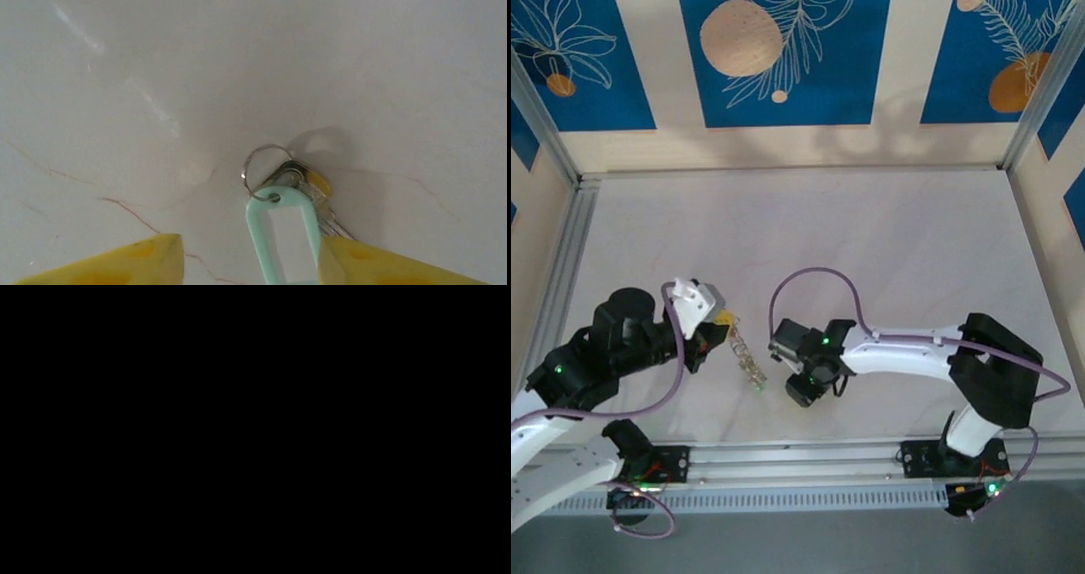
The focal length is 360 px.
How far forward along the tool axis does the pale mint tag near (284,247) sit relative to the gripper's fingertips (millimeters)? Leave out the unit.
Answer:
20
Is the robot's tool lined up with the pale mint tag near (284,247), allowing 10 mm of error? Answer yes or no.
Answer:
no
